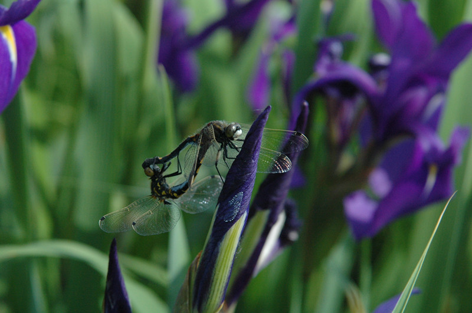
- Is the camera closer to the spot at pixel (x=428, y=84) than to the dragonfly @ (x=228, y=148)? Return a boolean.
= False
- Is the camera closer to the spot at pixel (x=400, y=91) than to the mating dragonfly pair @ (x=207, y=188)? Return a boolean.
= False
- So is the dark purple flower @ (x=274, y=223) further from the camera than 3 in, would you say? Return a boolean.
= True
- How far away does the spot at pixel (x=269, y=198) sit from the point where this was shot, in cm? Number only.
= 19.9
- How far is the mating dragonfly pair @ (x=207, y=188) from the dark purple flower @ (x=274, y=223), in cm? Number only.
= 2.9
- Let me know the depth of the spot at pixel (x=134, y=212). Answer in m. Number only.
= 0.204
